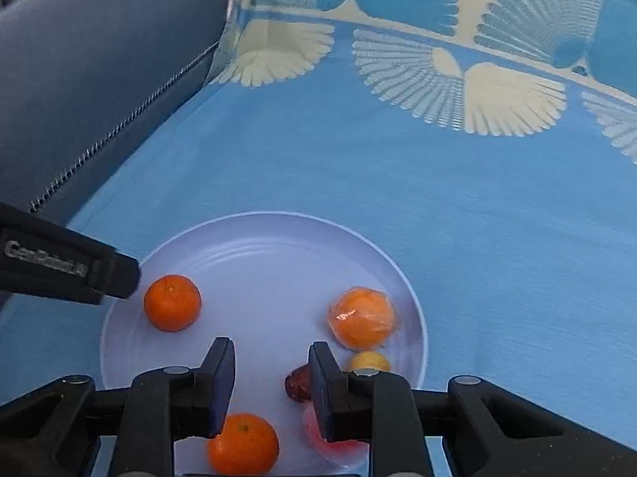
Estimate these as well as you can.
Could you work out the distance between the plastic-wrapped orange fruit @ <363, 315> and the wrinkled brown date @ <292, 379>, in metres? Leave out the unit.
Answer: 0.056
how far away is the wrinkled brown date @ <292, 379> from the camera in this shot
Give it in metres. Leave out the unit.
Answer: 0.258
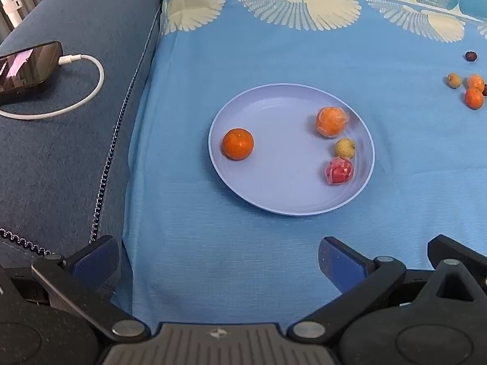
Could you work out the distance between the bare orange @ <237, 141> and the pale blue plate @ <281, 178>, in metres? Leave out the unit.
Answer: 0.066
how far away is the bare orange @ <237, 141> from the camera in this shot
Give it in metres. Leave out the unit.
Answer: 0.354
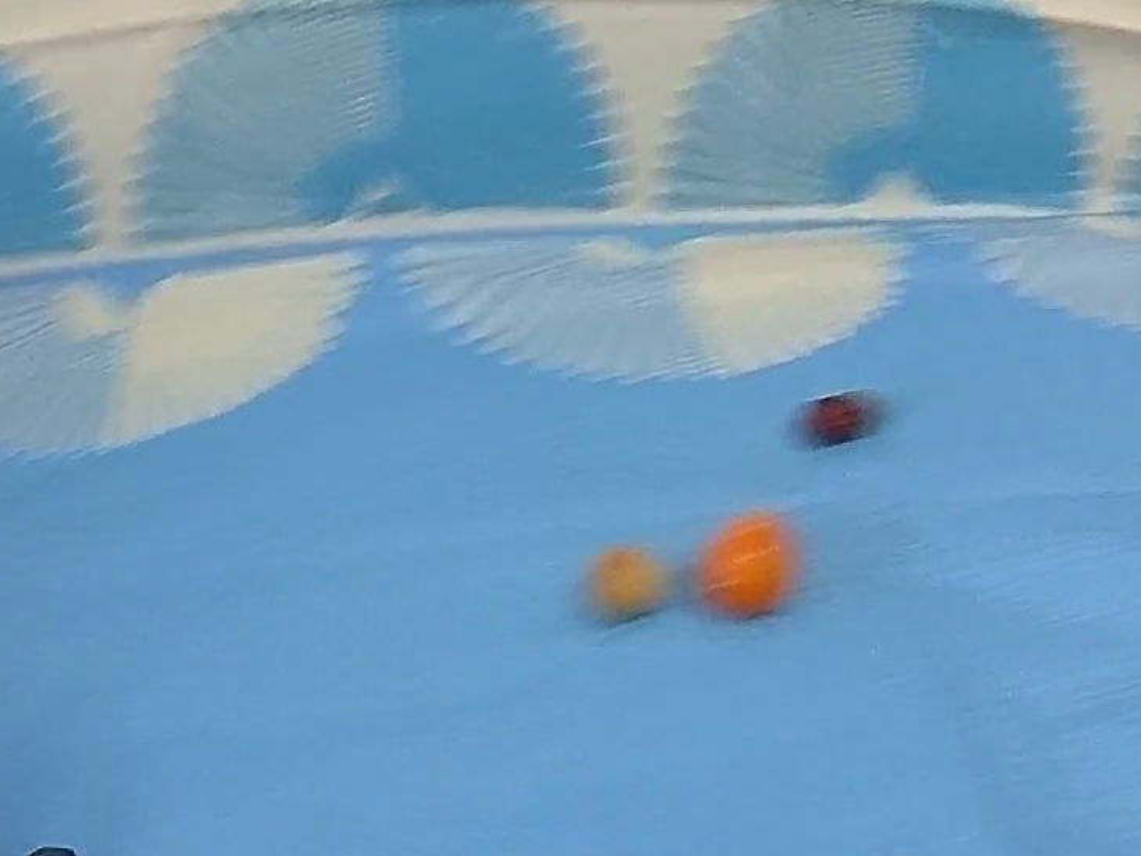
how far away is the plastic-wrapped orange fruit @ <747, 568> from the camera in this shot
Give it in metres. Leave out the unit.
Answer: 0.416
